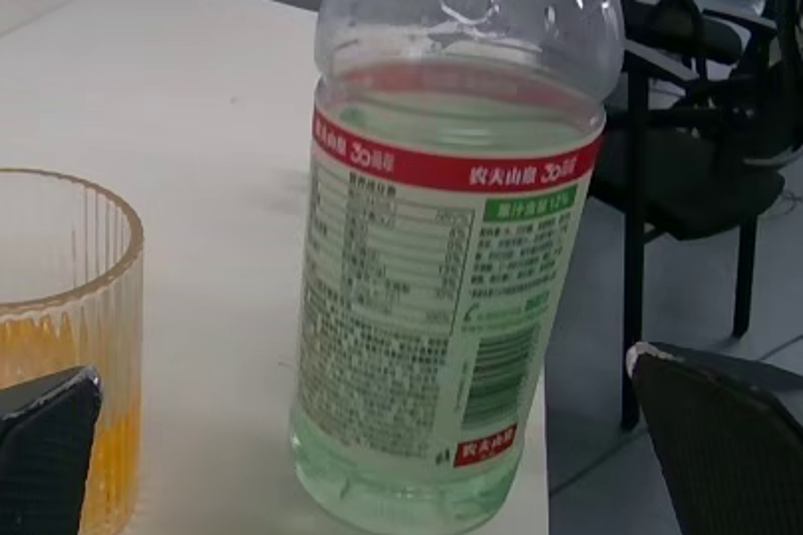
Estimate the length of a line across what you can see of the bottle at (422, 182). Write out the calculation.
True size ≈ 5.9 cm
Endpoints: (313, 175), (585, 193)
Size in the image = √((585 − 313)² + (193 − 175)²) = 273 px
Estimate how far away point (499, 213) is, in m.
0.160
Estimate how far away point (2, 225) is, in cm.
21.7
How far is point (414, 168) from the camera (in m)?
0.157
